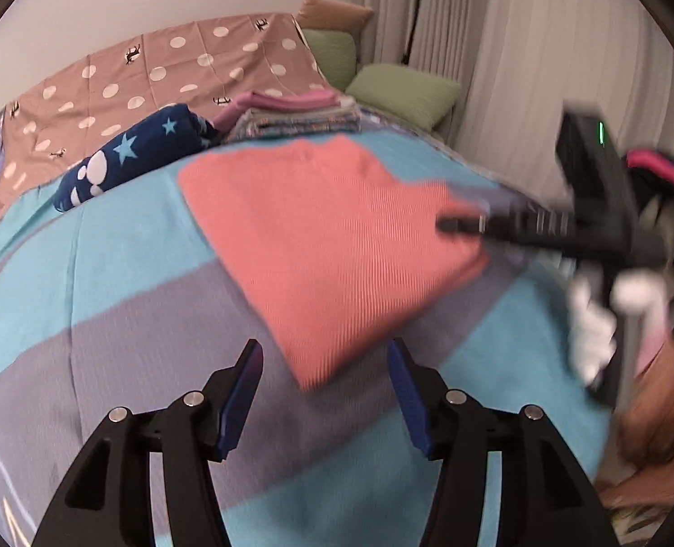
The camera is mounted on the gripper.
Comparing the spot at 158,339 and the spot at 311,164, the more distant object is the spot at 311,164.
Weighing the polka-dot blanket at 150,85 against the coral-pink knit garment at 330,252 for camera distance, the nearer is the coral-pink knit garment.
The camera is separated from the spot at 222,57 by 80.5cm.
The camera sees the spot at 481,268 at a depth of 22.7cm.
